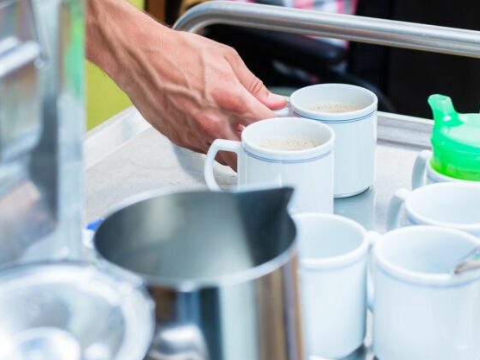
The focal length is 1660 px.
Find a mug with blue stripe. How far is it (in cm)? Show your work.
Location: (283, 160)
Edges: (210, 146), (332, 170)
Size in the image = √((332 - 210)² + (170 - 146)²) = 124 px
True size ≈ 9.9 cm
Distance from the camera = focal length · true size / size in the image = 1660 · 9.9 / 124 = 132.5 cm
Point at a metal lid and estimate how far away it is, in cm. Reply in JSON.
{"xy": [30, 336], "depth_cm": 93.5}
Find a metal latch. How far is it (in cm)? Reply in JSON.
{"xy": [4, 85], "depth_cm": 98.1}
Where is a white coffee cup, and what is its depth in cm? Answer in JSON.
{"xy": [427, 302], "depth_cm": 114.7}
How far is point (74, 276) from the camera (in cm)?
95.5
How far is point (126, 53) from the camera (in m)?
1.510
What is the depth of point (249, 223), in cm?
105.7
